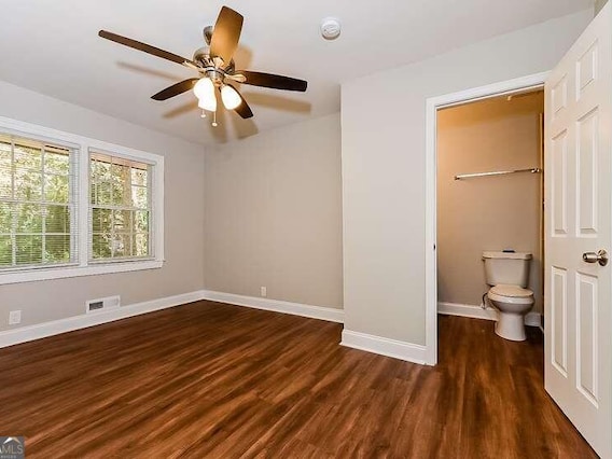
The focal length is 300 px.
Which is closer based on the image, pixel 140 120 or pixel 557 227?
pixel 557 227

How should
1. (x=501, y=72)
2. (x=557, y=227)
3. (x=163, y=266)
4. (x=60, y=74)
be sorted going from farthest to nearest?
(x=163, y=266) > (x=60, y=74) > (x=501, y=72) > (x=557, y=227)

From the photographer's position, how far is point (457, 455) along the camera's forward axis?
143 cm

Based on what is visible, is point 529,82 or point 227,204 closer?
point 529,82

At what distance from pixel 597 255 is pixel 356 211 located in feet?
5.47

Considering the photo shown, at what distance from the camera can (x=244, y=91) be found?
2.96m

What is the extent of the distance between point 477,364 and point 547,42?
2388 millimetres

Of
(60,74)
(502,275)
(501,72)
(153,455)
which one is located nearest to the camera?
(153,455)

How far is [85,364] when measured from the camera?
2.37 meters

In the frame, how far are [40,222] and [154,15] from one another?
99.7 inches

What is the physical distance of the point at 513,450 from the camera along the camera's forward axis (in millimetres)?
1451

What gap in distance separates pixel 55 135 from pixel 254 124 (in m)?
2.17

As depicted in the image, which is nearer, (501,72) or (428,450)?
(428,450)

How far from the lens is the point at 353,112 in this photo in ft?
9.16

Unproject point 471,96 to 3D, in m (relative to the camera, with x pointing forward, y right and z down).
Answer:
(2.29, 1.26, -1.02)

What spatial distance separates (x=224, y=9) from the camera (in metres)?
1.49

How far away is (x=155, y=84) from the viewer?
282cm

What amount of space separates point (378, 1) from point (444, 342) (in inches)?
112

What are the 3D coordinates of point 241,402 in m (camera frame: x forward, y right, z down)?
(1.86, -0.41, 1.09)

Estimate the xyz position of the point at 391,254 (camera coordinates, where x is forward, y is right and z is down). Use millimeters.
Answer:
(2590, 742, 221)

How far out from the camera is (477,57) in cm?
227

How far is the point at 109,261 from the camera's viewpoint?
3.62m

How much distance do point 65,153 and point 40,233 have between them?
0.92 metres
